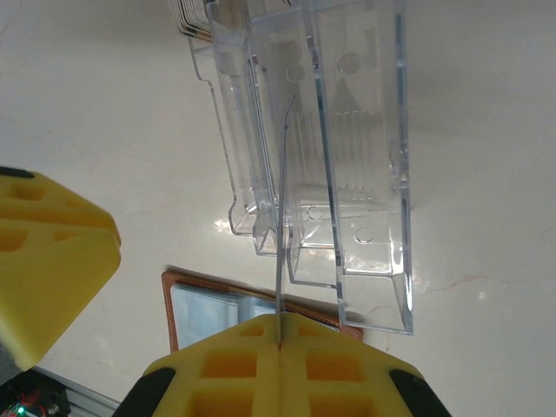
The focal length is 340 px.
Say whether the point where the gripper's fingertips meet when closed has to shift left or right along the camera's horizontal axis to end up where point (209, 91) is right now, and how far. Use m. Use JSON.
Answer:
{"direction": "left", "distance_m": 0.041}

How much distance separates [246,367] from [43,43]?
0.849 feet

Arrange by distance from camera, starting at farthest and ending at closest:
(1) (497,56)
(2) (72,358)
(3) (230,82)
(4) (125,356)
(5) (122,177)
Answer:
(2) (72,358), (4) (125,356), (5) (122,177), (3) (230,82), (1) (497,56)

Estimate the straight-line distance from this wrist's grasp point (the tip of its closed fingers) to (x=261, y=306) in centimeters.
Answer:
15.8

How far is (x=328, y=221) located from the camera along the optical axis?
0.201 meters

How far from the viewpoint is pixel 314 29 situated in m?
0.164

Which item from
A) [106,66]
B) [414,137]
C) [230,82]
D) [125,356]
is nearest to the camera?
[414,137]

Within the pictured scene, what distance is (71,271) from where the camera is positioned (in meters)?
0.098

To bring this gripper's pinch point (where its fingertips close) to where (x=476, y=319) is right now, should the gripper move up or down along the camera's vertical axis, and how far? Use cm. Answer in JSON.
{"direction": "down", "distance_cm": 3.2}

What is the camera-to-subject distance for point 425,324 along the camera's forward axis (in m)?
0.214

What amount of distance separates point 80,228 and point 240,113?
0.396ft

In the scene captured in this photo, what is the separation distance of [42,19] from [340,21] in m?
0.194

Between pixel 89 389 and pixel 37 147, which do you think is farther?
pixel 89 389

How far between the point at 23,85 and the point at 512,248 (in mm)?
335

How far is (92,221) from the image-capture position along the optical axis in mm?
113

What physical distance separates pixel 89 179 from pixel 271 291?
0.538ft

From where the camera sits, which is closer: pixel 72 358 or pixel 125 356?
pixel 125 356

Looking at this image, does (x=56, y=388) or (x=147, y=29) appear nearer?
(x=147, y=29)

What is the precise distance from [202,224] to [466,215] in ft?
0.541

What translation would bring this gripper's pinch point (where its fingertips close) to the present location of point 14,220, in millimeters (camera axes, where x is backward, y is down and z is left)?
(-3, -30, 77)

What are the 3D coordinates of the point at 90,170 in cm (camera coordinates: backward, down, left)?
(-25.8, -2.9, 14.1)

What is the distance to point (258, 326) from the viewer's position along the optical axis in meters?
0.082

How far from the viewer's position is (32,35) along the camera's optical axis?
226 mm

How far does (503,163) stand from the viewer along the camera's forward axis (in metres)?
0.165

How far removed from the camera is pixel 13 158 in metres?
0.281

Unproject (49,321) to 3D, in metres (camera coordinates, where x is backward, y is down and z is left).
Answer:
(-0.094, 0.032, 0.063)

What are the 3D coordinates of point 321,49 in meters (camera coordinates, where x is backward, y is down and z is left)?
(-0.165, -0.077, -0.022)
